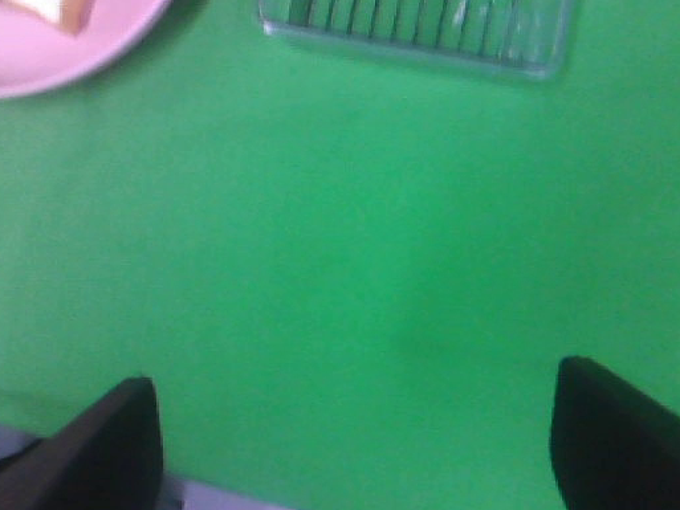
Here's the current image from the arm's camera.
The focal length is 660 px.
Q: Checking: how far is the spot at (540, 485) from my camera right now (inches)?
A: 12.7in
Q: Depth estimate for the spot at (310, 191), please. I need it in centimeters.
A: 32.9cm
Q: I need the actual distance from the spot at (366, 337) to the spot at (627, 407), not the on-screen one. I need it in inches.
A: 9.1in
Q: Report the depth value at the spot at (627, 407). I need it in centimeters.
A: 9.8cm
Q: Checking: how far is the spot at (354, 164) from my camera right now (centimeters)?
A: 32.9cm
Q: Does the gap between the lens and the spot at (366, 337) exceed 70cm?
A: nope
